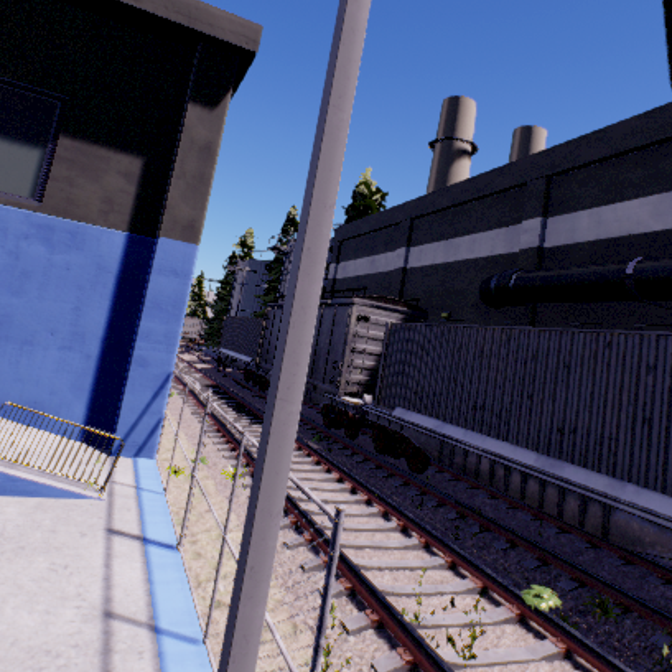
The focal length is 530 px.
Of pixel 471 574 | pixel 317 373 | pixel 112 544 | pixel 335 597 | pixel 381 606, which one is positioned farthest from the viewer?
pixel 317 373

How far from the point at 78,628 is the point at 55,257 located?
28.5ft

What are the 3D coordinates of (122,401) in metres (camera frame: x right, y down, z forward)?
(-4.78, 1.38, 12.20)

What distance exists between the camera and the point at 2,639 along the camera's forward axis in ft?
17.4

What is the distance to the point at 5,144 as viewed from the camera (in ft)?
37.7

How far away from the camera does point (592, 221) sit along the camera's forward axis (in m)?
15.6

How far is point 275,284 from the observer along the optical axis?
184 feet

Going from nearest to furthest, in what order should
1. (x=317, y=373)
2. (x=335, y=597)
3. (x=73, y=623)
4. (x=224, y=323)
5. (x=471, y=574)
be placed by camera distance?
(x=73, y=623)
(x=335, y=597)
(x=471, y=574)
(x=317, y=373)
(x=224, y=323)

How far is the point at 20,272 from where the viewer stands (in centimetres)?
1169

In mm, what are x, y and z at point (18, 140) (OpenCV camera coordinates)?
(-7156, -4450, 11587)

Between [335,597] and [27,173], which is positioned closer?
[335,597]

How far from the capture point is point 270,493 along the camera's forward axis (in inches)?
133

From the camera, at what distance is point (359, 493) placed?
12306 mm

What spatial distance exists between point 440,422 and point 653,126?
32.7 feet

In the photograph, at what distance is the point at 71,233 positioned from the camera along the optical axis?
1201 centimetres

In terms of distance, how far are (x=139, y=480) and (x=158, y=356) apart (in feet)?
9.40

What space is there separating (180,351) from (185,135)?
48.9 meters

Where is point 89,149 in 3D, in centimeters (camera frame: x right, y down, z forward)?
(-577, -443, 1203)

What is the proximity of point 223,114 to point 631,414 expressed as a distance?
10951mm

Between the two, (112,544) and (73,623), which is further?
(112,544)

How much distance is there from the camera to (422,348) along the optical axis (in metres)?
14.5

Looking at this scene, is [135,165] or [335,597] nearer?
[335,597]

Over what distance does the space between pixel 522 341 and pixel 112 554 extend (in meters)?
8.20
